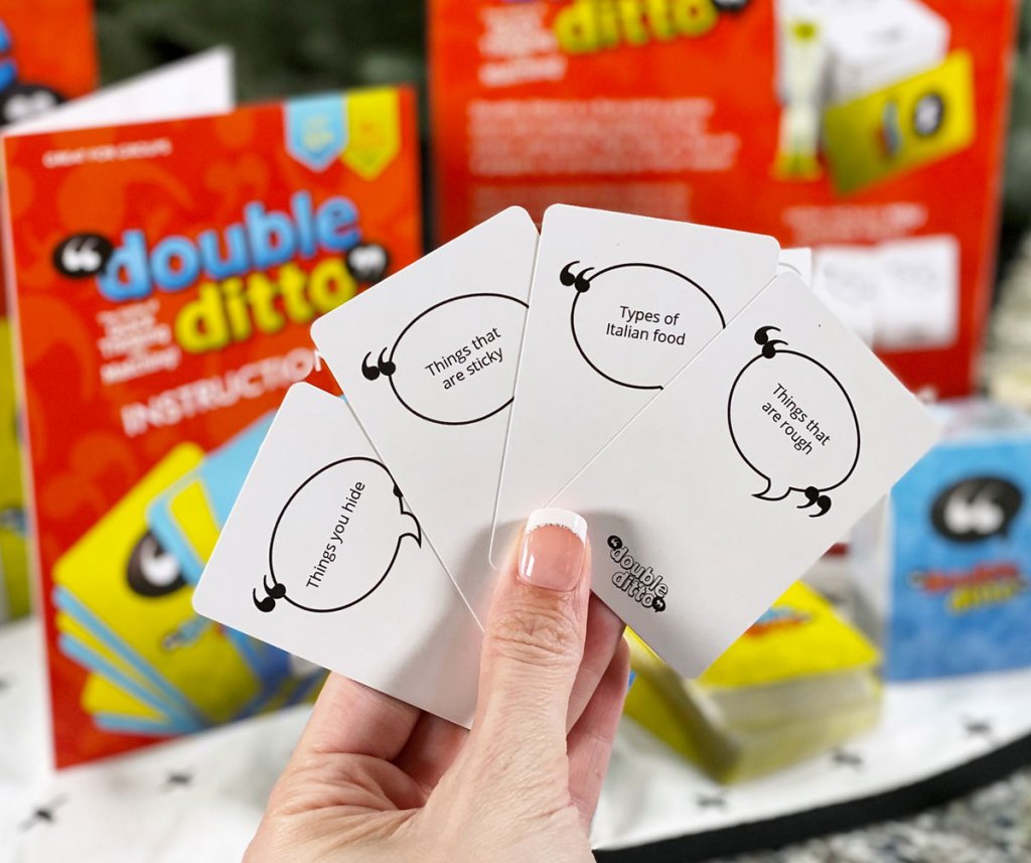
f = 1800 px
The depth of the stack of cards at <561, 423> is 0.436m.
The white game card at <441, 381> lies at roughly 0.432m from the camera.
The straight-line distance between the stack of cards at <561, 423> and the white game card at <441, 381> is 0.031m.
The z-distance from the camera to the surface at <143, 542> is 0.559m.
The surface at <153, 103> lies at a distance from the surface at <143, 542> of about 0.142m.
